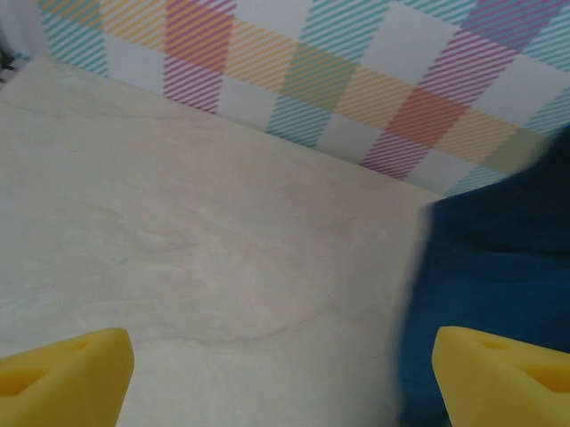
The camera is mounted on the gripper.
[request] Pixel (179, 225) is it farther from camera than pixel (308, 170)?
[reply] no
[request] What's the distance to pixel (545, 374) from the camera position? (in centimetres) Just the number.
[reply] 7.0
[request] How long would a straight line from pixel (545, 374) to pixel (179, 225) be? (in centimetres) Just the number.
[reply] 42.5
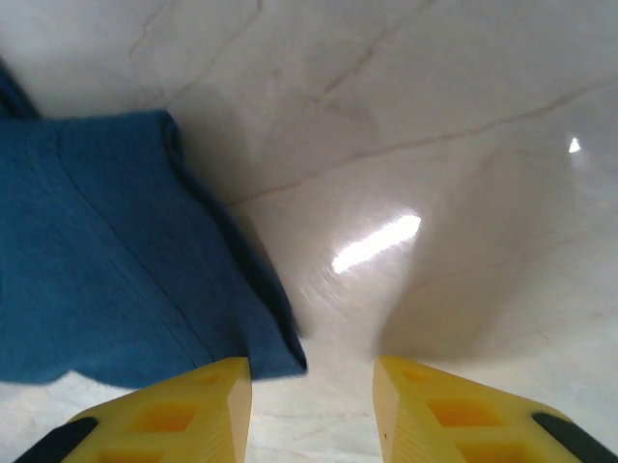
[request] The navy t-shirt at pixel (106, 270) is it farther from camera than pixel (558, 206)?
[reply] yes
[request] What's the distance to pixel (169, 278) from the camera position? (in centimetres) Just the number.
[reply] 8.6
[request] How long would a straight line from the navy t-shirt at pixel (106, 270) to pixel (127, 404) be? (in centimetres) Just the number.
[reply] 3.2
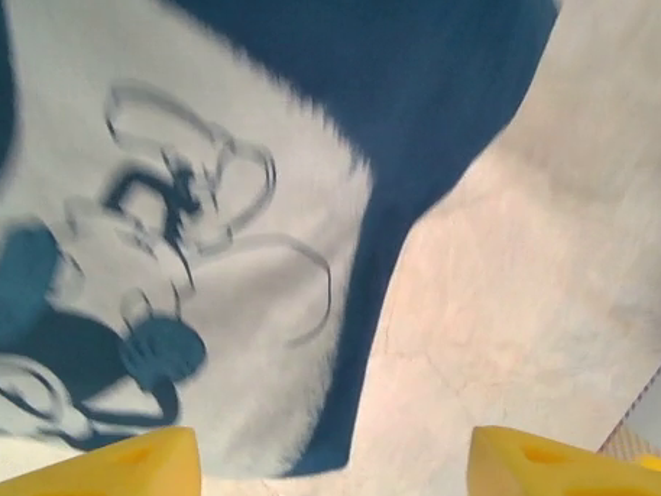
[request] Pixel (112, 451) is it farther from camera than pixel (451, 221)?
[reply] no
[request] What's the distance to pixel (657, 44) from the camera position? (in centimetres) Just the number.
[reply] 30.7
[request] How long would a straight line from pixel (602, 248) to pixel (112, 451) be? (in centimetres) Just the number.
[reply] 37.4
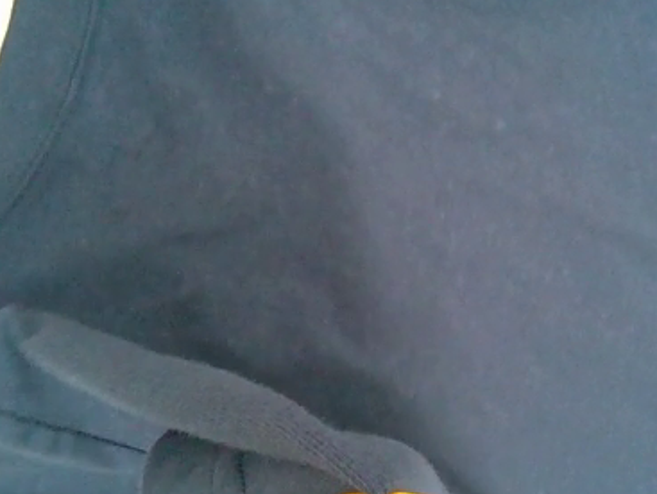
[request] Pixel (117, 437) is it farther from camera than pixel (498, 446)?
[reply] no
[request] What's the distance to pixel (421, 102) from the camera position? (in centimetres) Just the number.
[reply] 27.6
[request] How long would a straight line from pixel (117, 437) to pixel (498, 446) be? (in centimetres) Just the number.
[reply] 14.9
